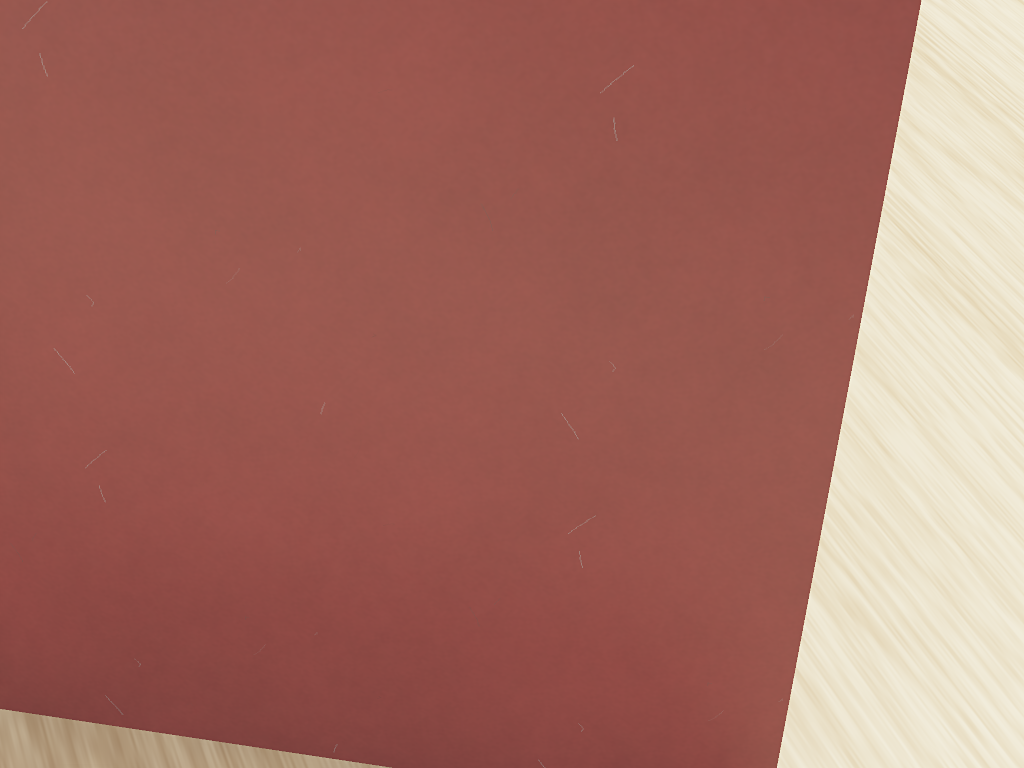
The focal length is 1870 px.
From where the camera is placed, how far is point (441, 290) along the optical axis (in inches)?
9.25

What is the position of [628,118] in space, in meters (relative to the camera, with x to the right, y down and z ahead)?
(0.013, -0.031, 0.216)

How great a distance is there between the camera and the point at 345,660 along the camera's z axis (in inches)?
11.04

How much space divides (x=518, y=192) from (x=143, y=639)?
10.4cm

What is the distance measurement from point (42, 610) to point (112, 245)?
0.236 feet

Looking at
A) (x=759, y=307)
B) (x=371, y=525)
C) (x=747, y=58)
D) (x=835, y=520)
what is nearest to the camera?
(x=747, y=58)

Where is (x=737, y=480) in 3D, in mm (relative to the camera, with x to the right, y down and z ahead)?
(30, 13, 246)

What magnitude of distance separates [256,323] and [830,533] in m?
0.138

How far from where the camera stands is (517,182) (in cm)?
22.3

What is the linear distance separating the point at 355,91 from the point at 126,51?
0.028 meters

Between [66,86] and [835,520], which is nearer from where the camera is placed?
[66,86]

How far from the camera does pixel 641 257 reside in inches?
8.94

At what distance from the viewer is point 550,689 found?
0.277m

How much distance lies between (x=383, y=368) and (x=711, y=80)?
61 mm

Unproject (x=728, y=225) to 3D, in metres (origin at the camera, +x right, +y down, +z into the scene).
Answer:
(0.026, -0.019, 0.222)

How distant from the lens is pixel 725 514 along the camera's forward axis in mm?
250

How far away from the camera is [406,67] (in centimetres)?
21.6

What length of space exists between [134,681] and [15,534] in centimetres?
3.2

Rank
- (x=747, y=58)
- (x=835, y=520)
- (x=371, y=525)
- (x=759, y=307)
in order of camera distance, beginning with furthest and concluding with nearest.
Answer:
(x=835, y=520), (x=371, y=525), (x=759, y=307), (x=747, y=58)

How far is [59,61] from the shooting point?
22.3cm

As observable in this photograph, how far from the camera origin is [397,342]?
24.1 cm

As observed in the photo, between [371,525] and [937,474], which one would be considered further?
[937,474]

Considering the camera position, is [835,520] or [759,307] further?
[835,520]
